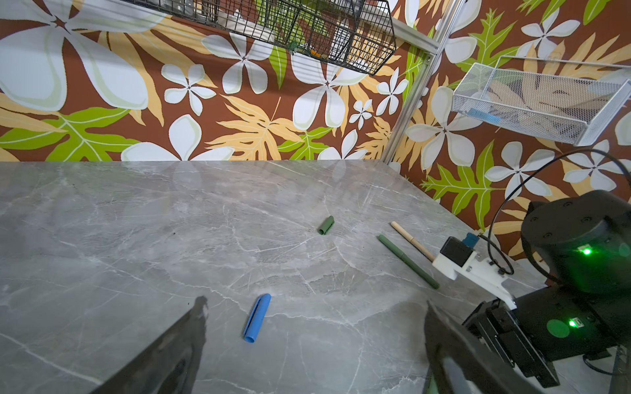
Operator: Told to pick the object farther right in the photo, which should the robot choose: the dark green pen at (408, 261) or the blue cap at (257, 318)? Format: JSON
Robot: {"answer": "the dark green pen"}
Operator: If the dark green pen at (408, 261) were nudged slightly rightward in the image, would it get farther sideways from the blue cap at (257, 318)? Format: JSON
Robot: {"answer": "yes"}
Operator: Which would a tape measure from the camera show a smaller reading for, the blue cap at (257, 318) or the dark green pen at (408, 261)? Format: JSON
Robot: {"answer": "the blue cap"}
